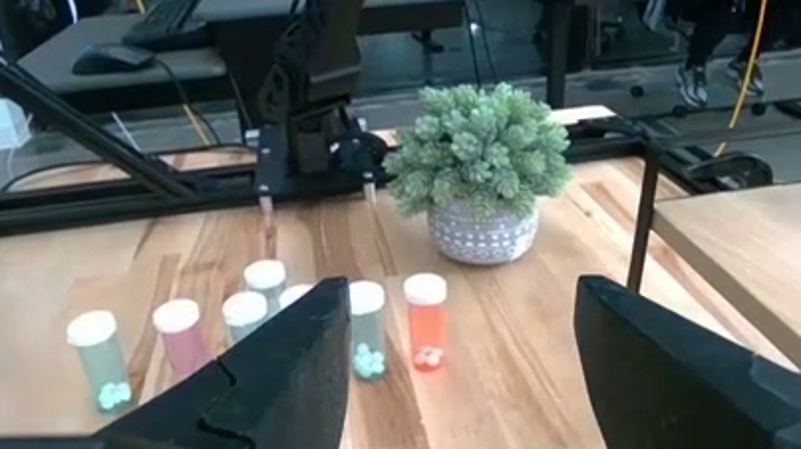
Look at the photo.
How far to the side of the end effector does the plant at pixel (476, 157) lie (millimeters)? Answer: Best guess: 35 millimetres right.
How far away along the pointing direction is the plant at pixel (476, 157) from the gripper fingertips (millimeters)? Answer: The plant at pixel (476, 157) is 363 millimetres ahead.
